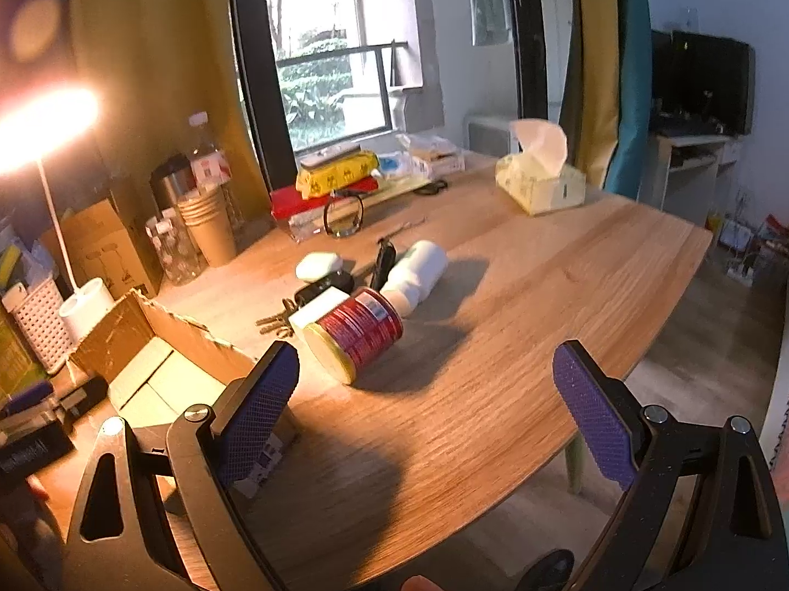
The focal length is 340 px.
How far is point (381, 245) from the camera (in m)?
0.43
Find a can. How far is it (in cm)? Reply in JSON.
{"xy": [349, 337], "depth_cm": 23.6}
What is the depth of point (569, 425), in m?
0.20
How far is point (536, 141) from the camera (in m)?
0.46
